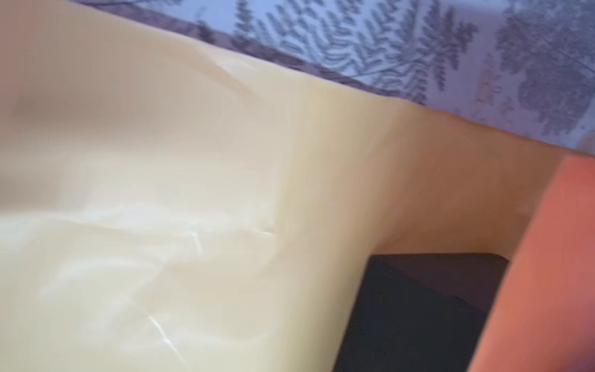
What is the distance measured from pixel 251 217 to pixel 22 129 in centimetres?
10.0

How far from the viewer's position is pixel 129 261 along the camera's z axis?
13.8cm

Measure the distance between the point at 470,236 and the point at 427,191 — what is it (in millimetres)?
66

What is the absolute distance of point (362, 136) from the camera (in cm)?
19.7

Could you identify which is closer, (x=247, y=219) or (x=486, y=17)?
(x=247, y=219)

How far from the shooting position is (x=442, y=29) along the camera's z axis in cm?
20.9

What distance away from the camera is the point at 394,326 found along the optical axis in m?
0.208

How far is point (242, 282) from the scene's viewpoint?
17.5cm

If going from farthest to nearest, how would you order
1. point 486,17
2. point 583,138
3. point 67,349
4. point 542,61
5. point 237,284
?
point 583,138 > point 542,61 > point 486,17 > point 237,284 > point 67,349

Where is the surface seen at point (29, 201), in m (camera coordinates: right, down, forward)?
(-0.097, 0.005, 0.110)

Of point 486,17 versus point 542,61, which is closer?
point 486,17

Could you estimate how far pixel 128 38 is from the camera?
0.120m

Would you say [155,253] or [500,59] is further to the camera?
[500,59]

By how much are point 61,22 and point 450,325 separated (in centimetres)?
20.0

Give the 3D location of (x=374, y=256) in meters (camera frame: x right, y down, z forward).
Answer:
(0.043, 0.041, 0.226)

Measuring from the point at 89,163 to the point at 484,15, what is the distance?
0.211 m

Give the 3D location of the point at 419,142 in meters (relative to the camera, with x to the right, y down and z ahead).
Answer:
(0.064, -0.021, 0.224)

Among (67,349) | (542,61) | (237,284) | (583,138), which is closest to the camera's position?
(67,349)

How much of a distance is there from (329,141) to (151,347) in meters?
0.127

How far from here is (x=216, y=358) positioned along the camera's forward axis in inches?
7.05

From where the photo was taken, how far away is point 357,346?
22.7 cm

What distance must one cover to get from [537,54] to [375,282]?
159 mm

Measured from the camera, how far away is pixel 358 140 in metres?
0.196
